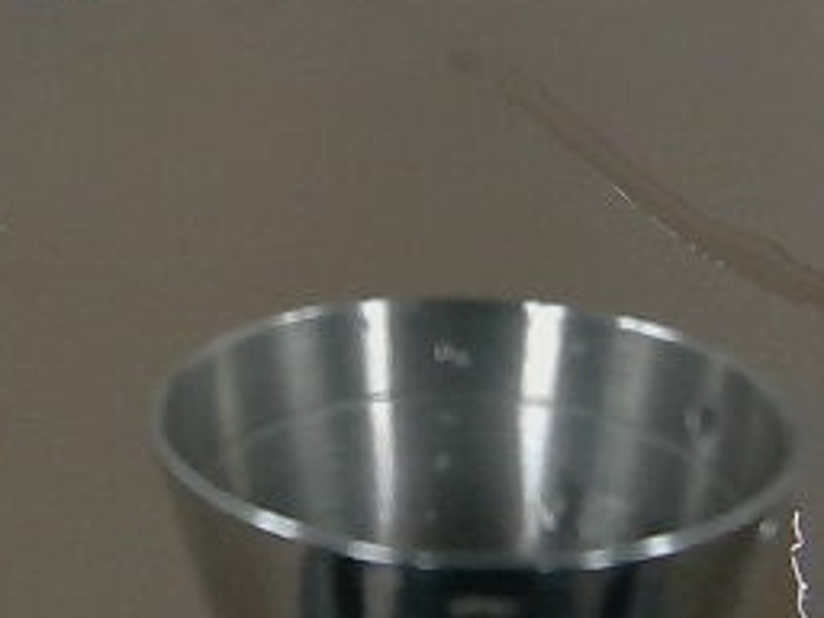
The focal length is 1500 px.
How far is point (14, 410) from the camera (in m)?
0.350
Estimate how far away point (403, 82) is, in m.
0.445
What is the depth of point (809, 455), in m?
0.329
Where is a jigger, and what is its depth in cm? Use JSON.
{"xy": [519, 603], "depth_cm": 16.6}
